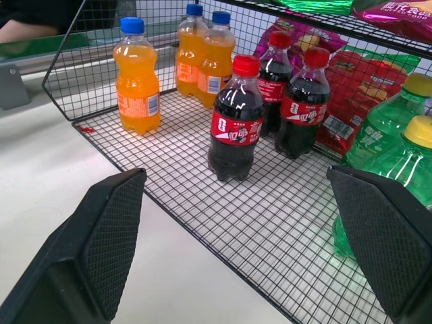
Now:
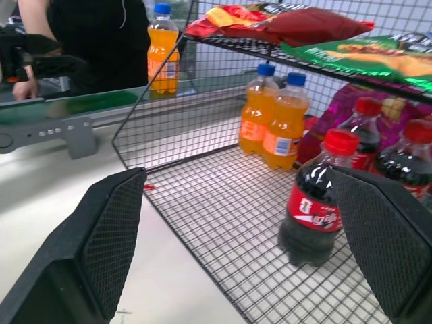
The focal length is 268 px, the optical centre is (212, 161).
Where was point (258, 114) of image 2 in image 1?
[191, 55]
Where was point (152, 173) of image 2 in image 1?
[92, 118]
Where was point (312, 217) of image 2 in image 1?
[228, 134]
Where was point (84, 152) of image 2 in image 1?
[17, 103]
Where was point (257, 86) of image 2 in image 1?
[187, 27]
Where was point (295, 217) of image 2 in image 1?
[216, 136]
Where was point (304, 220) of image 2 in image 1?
[223, 137]
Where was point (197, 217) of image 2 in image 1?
[136, 152]
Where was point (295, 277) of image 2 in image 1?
[223, 190]
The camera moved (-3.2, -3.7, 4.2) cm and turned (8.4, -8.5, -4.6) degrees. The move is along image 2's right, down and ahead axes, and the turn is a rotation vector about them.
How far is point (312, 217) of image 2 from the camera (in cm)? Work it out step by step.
In image 1: (228, 134)
Lens distortion: small
With the camera's turn undone = (228, 134) rotated by (-8.4, 8.5, 4.6) degrees = (269, 176)
Parallax in x = 269 - 312 = -43 px
Pixels from centre = 269 - 212 = 57 px
Depth = (focal length × move right - pixels from centre × move ahead) / parallax = (268 × (-3.2) - 57 × 4.2) / (-43) = (-857.6 - 239.4) / (-43) = -1097 / (-43) = 25.5 cm
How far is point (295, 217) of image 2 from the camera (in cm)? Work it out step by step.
In image 1: (216, 136)
Lens distortion: small
With the camera's turn undone = (216, 136) rotated by (-8.4, 8.5, 4.6) degrees = (257, 177)
Parallax in y = 177 - 217 = -40 px
Pixels from centre = 177 - 161 = 16 px
Depth = (focal length × move down - pixels from centre × move ahead) / parallax = (268 × (-3.7) - 16 × 4.2) / (-40) = (-991.6 - 67.2) / (-40) = -1058.8 / (-40) = 26.5 cm
